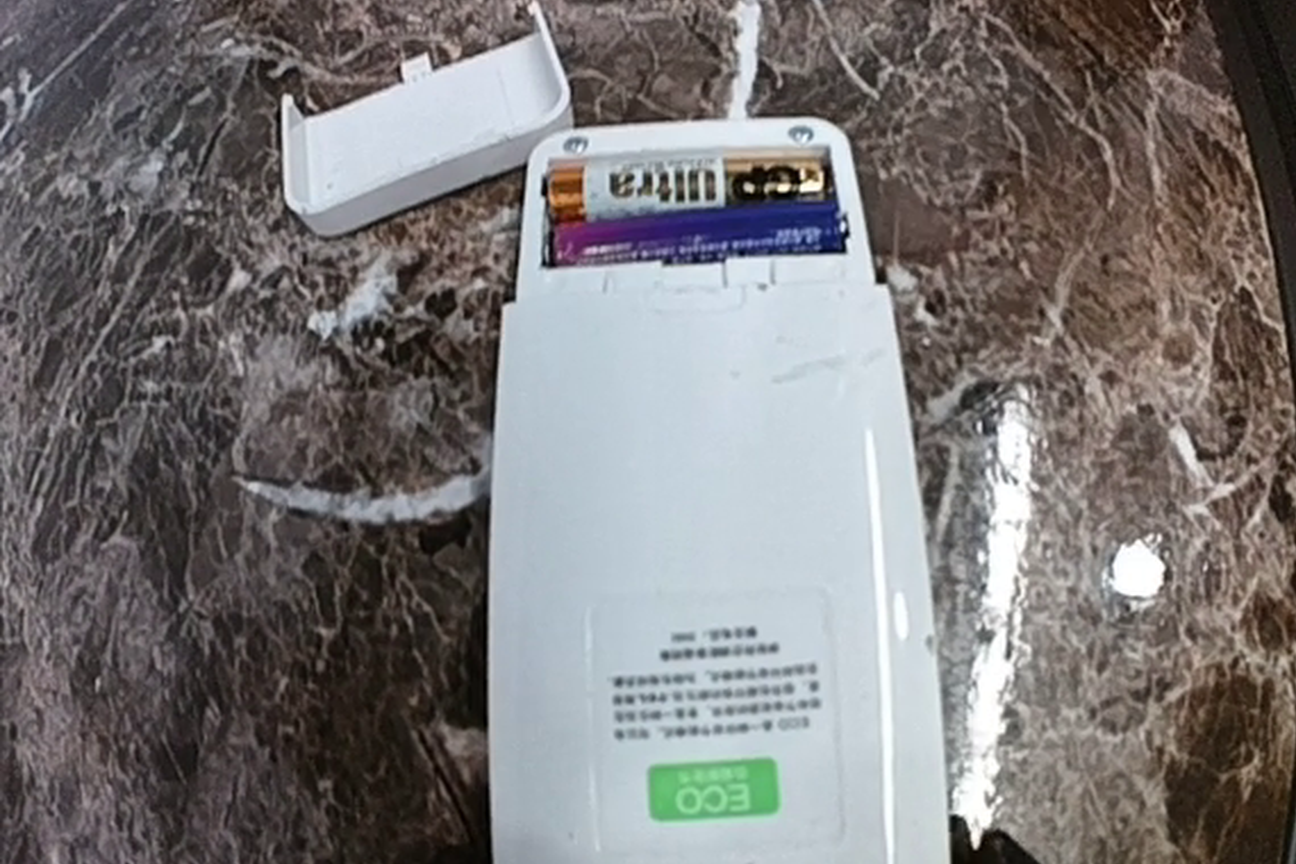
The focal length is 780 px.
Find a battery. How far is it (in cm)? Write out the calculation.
Pixel: (781, 228)
Edge pixels: (550, 247), (843, 225)
Apparent size = sqrt((843 - 550)^2 + (247 - 225)^2) = 294 px
True size: about 4.3 cm
Distance = focal length * true size / apparent size = 780 * 4.3 / 294 = 11.4 cm
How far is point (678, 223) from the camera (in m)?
0.11
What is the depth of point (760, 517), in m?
0.09
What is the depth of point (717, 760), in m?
0.09
